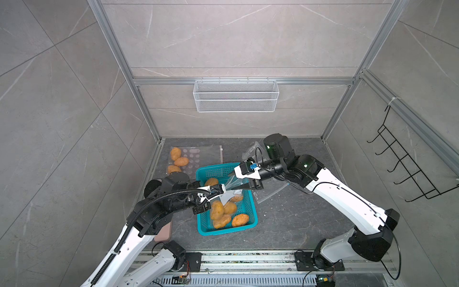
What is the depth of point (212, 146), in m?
1.192
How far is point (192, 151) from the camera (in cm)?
114.6
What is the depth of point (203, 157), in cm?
112.9
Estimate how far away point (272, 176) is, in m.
0.546
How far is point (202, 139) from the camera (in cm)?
123.3
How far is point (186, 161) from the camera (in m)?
1.045
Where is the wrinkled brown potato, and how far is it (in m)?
(176, 152), 1.085 m
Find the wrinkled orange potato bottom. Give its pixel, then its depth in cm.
(240, 220), 80.9 cm
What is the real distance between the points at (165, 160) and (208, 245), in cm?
57.9
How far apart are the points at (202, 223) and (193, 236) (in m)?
0.095
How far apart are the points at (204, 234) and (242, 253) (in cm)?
20.5
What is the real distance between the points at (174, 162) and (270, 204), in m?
0.611
